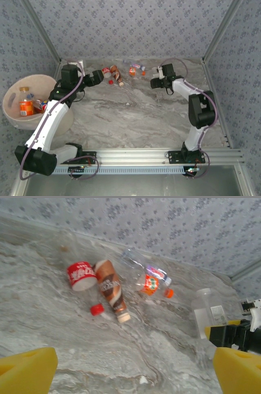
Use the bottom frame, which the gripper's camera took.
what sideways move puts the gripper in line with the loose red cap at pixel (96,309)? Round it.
Left: 8 centimeters.
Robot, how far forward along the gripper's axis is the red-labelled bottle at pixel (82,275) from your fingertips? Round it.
28 centimeters.
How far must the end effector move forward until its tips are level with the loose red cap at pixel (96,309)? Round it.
24 centimeters.
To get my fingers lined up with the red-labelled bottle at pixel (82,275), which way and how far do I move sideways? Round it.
Left: 12 centimeters.
